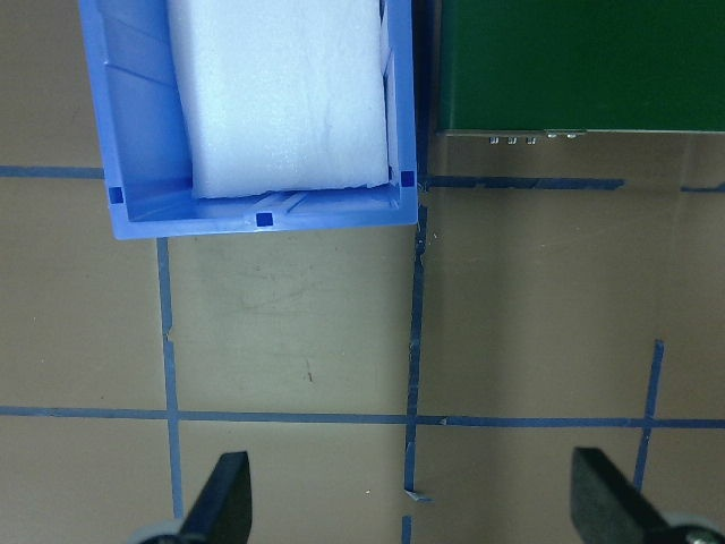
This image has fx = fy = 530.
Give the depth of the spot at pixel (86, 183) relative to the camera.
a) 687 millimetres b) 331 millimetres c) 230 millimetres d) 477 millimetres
d
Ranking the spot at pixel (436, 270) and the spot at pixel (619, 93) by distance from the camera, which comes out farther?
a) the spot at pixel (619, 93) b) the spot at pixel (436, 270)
b
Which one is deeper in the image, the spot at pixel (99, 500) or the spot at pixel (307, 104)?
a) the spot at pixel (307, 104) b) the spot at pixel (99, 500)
b
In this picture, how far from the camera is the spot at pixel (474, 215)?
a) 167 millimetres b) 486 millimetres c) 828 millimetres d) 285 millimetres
b
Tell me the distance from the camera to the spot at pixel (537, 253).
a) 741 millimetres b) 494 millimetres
b
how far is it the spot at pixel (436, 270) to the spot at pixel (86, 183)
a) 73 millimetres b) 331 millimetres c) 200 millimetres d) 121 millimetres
b
